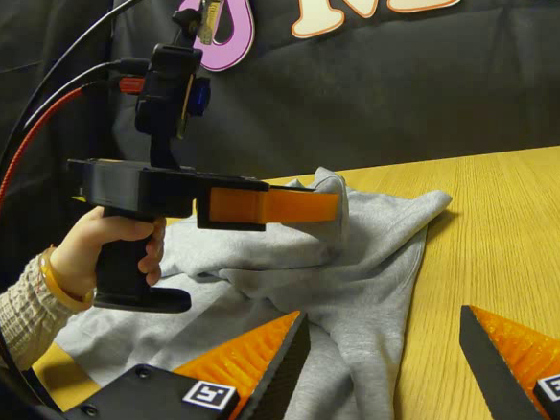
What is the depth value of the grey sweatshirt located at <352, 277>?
The grey sweatshirt located at <352, 277> sits about 27 cm away.
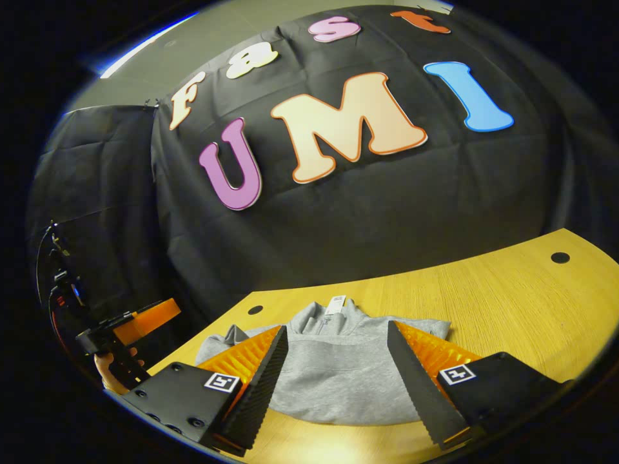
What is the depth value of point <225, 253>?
Point <225, 253> sits about 79 cm away.
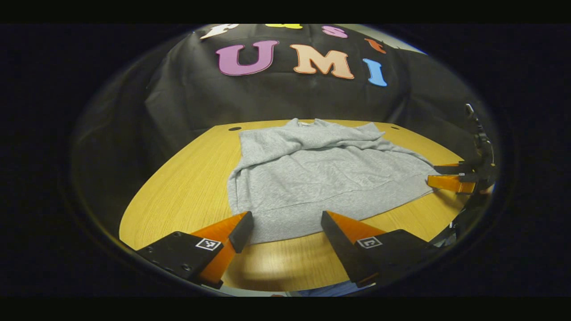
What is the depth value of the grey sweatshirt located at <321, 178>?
The grey sweatshirt located at <321, 178> sits about 22 cm away.
